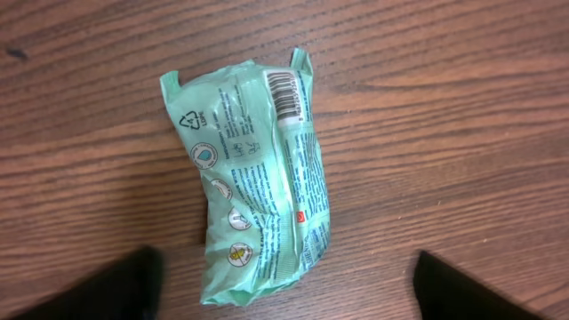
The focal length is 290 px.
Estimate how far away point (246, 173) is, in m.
0.138
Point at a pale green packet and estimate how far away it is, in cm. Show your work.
Location: (240, 110)
Endpoints: (234, 65), (275, 290)
Span in pixels = √((275 - 234)² + (290 - 65)²) = 229 px
Real span ≈ 11.6 cm
Depth = focal length · real span / span in pixels = 290 · 11.6 / 229 = 14.7 cm
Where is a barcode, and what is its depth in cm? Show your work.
Location: (281, 80)
Endpoints: (279, 72), (290, 116)
Span in pixels = √((290 - 279)² + (116 - 72)²) = 45 px
Real span ≈ 2.3 cm
Depth = focal length · real span / span in pixels = 290 · 2.3 / 45 = 14.8 cm
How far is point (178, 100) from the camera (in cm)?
14.0
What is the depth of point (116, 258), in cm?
16.6
